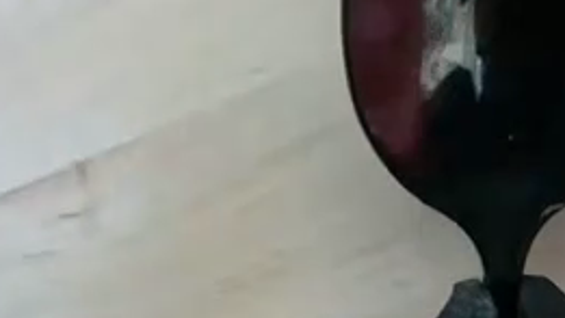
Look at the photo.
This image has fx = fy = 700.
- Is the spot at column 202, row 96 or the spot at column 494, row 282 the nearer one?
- The spot at column 494, row 282
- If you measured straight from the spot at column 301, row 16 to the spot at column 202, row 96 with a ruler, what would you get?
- Approximately 2.1cm
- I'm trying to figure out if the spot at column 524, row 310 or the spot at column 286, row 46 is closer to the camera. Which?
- The spot at column 524, row 310
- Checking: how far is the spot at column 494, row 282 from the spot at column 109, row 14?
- Approximately 7.3cm
